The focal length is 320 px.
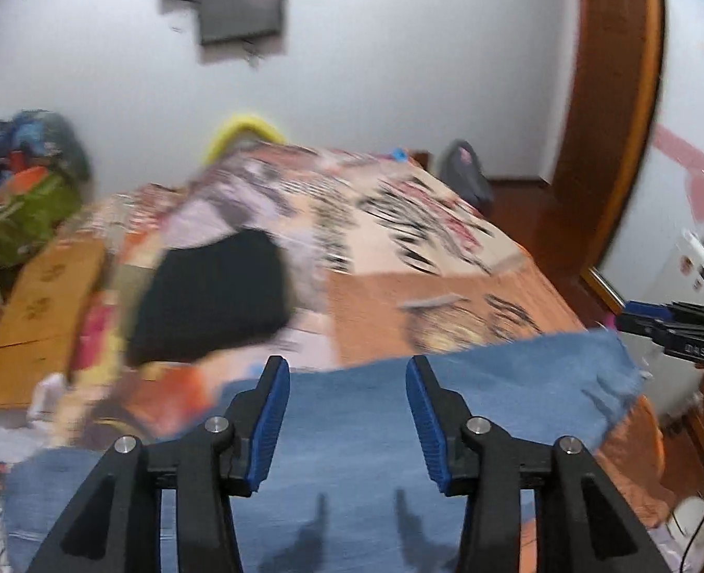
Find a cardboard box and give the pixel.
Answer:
(39, 307)

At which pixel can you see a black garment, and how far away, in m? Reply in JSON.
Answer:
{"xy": [215, 296], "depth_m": 0.405}

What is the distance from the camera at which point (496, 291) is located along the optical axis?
473 mm

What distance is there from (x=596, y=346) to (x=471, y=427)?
16.93 inches

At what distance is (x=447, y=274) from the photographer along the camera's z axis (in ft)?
1.598

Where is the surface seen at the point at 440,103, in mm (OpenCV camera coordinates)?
(496, -1019, 1526)

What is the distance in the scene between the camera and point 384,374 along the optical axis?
0.933 ft

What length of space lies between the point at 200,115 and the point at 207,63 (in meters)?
0.263

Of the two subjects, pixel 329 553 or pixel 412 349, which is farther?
pixel 412 349

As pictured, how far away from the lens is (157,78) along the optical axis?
103.1 centimetres

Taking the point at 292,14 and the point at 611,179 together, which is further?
the point at 611,179

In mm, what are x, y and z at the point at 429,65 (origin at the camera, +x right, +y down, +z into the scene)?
(410, -1163, 1357)

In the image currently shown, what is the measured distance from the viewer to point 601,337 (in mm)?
371

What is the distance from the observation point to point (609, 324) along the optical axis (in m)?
1.015

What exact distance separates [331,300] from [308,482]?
9.37 inches

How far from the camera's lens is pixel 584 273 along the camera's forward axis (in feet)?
4.011

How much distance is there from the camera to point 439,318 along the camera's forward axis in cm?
40.8

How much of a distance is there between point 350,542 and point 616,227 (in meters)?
1.490

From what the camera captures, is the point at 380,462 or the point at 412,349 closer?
the point at 380,462
